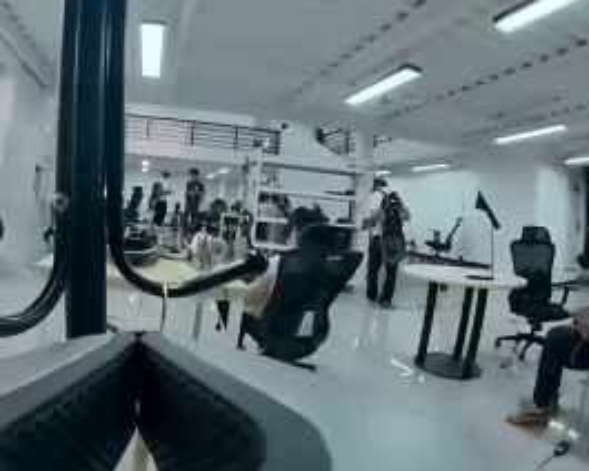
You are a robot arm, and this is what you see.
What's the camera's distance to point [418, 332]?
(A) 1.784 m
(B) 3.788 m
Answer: B
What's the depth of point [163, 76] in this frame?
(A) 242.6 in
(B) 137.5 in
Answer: B
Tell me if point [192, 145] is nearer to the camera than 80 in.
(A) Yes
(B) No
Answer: B
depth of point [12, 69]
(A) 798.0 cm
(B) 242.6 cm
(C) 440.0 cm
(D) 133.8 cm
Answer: B
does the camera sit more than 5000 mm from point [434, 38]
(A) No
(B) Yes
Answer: A
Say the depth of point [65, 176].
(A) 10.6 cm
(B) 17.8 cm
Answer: B
